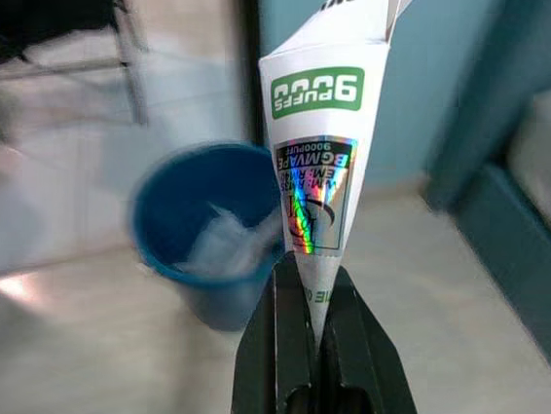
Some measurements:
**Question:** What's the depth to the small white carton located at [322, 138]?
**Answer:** 7.0 cm

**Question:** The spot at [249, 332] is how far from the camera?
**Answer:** 7.7 cm

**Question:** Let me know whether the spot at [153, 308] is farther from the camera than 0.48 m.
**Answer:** yep

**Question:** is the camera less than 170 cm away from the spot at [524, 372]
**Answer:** yep

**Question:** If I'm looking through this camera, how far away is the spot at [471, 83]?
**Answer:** 76.7 cm

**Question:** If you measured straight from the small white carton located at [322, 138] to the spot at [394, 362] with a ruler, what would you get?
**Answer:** 4.2 cm

